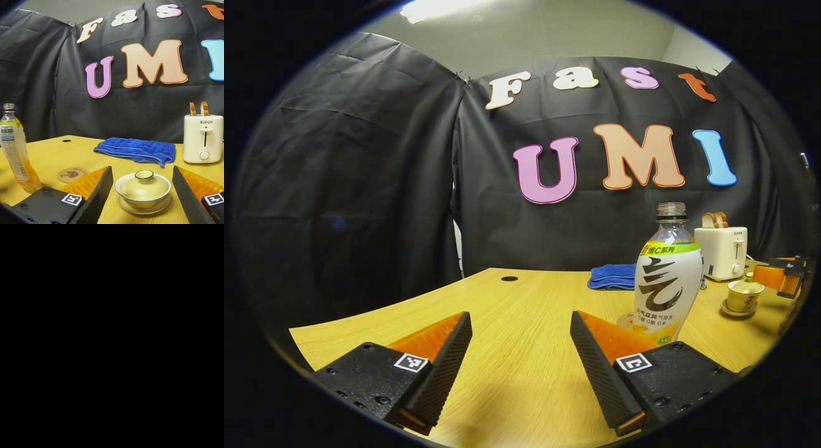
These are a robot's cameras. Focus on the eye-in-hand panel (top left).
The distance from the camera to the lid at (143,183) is 160mm.
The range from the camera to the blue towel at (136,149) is 466mm.
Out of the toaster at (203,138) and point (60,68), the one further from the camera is point (60,68).
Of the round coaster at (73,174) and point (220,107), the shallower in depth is the round coaster at (73,174).
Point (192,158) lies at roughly 318mm from the camera.
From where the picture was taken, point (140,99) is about 769mm away.
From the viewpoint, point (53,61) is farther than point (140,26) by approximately 282mm.
